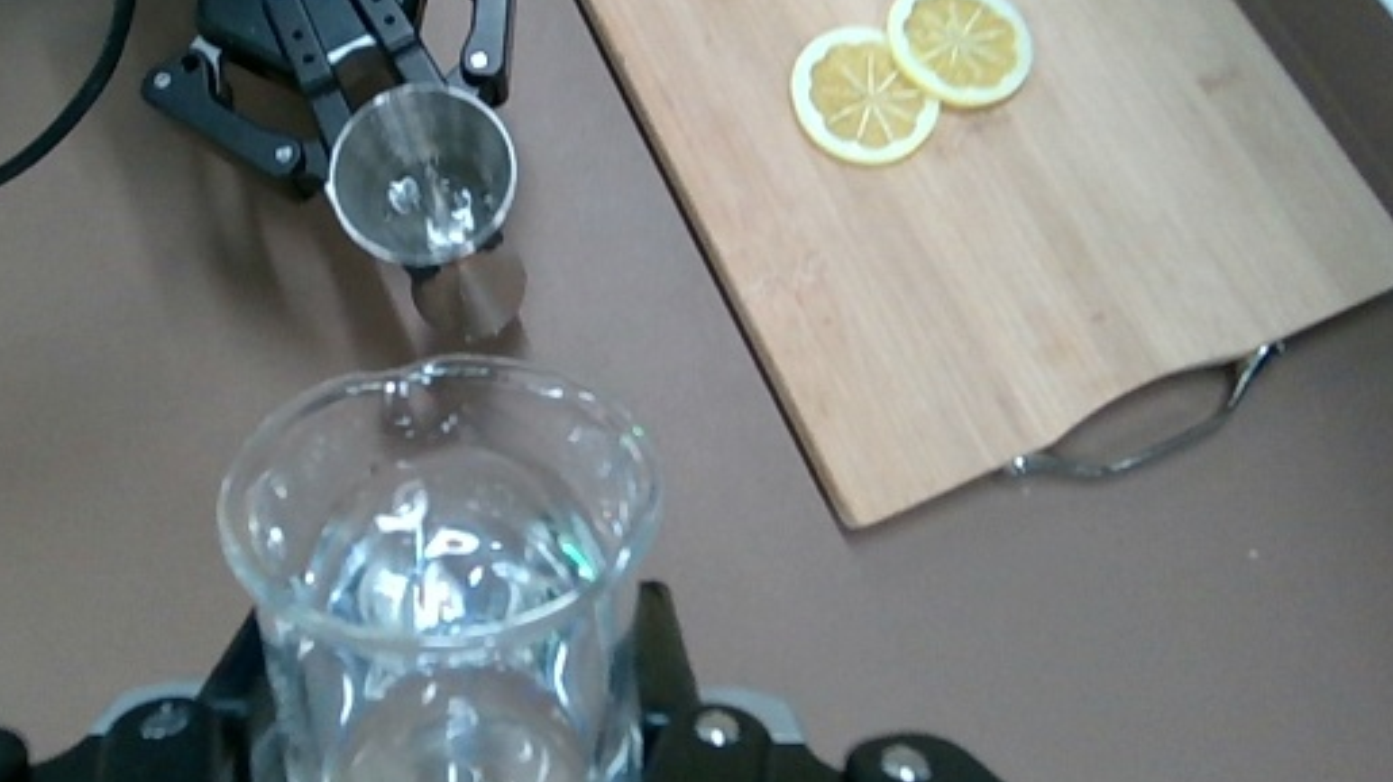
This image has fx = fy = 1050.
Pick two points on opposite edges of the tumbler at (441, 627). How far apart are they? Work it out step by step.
Real size ≈ 4.5 cm
Endpoints: (261, 627), (631, 627)
Apparent size = 631 − 261 = 370 px
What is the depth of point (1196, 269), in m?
0.39
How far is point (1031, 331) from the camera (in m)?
0.38
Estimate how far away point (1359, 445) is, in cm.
38.0
